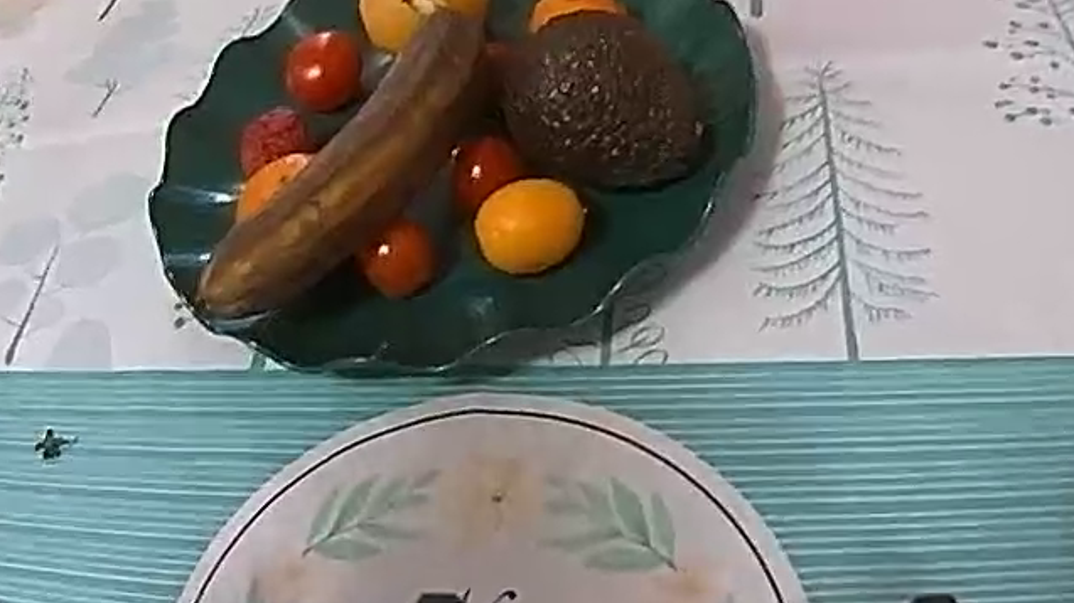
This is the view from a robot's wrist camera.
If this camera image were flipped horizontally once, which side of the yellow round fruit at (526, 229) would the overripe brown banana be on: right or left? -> Right
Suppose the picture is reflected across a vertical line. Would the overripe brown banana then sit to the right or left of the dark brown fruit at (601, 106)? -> Right
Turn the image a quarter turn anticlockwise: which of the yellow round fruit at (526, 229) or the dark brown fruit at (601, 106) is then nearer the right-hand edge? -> The yellow round fruit
